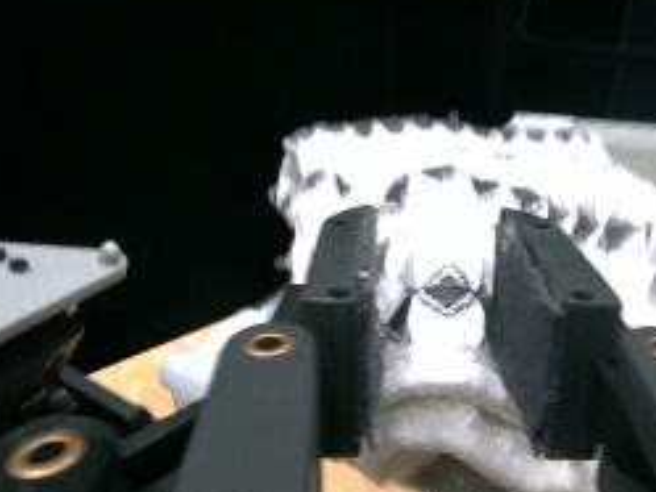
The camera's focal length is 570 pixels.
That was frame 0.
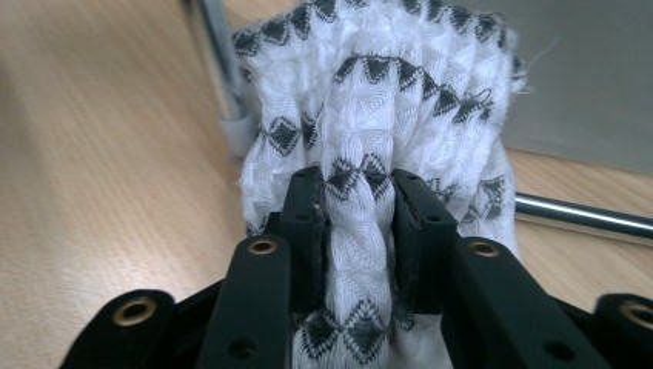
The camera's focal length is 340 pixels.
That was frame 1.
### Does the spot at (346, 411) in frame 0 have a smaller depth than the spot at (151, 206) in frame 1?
yep

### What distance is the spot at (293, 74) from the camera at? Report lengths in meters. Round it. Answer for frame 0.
approx. 1.3 m

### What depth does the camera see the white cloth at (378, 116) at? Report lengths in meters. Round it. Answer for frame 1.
approx. 0.1 m

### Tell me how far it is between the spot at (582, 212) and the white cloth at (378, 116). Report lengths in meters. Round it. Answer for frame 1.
approx. 0.1 m

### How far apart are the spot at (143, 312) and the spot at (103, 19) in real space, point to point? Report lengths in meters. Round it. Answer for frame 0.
approx. 0.6 m

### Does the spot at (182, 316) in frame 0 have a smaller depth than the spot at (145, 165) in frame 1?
nope

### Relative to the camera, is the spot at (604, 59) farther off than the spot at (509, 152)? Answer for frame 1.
yep

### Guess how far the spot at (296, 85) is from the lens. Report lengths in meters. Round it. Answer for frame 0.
approx. 1.3 m

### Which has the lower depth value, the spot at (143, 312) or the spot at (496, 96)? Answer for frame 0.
the spot at (143, 312)

